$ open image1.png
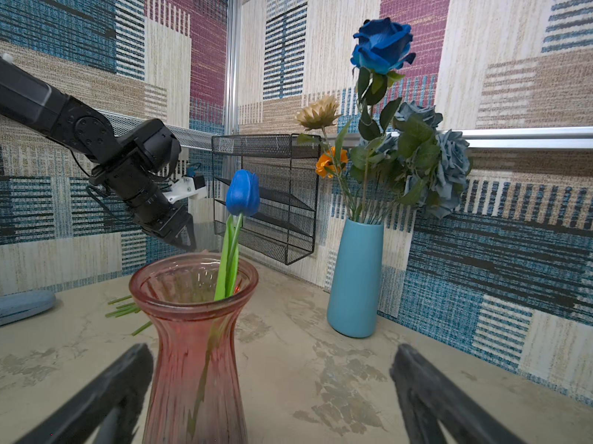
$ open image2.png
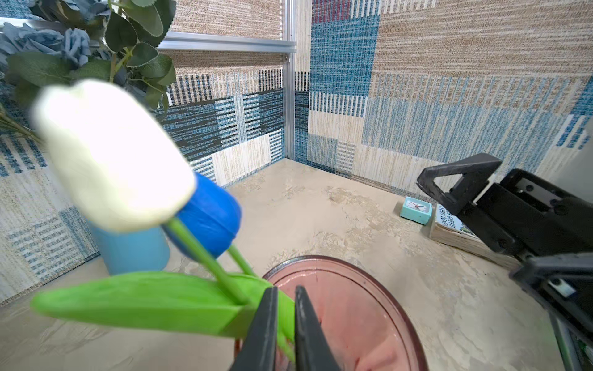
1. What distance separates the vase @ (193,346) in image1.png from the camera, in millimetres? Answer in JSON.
{"value_mm": 174}
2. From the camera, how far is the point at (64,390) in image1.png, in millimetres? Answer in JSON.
{"value_mm": 315}
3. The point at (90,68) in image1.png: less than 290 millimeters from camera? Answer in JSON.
{"value": false}
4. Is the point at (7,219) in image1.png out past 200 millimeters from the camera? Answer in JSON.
{"value": true}
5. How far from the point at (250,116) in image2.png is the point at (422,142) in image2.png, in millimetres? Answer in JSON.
{"value_mm": 533}
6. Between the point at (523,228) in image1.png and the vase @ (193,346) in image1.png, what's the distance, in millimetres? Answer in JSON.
{"value_mm": 579}
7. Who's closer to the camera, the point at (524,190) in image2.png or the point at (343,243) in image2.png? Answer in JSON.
{"value": "point at (524,190) in image2.png"}
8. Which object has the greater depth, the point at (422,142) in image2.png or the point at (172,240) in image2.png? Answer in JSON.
{"value": "point at (422,142) in image2.png"}
